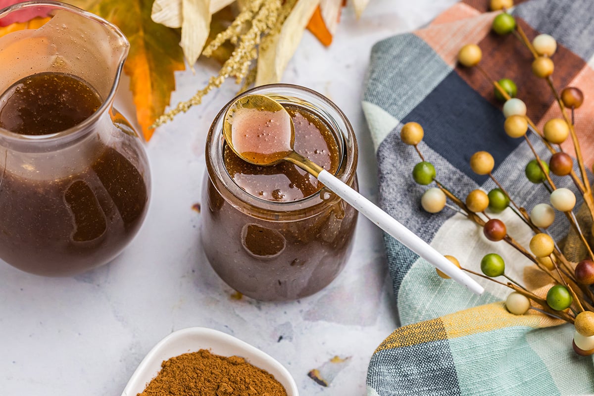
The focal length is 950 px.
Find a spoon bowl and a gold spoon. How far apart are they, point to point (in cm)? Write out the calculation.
Spoon bowl: pixel (259, 130), depth ≈ 44.4 cm
Gold spoon: pixel (276, 146), depth ≈ 43.7 cm
Offset across the image ≈ 1.1 cm
Depth offset = 44.4 - 43.7 = 0.7 cm
Total distance = sqrt(offset across the image^2 + depth offset^2) = sqrt(1.1^2 + 0.7^2) = 1.3 cm
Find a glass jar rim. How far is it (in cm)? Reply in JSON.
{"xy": [291, 206], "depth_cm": 42.0}
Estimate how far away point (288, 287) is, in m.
0.474
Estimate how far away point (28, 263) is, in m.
0.457
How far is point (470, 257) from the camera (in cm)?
50.2
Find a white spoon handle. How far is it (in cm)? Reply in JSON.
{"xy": [397, 230], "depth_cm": 40.9}
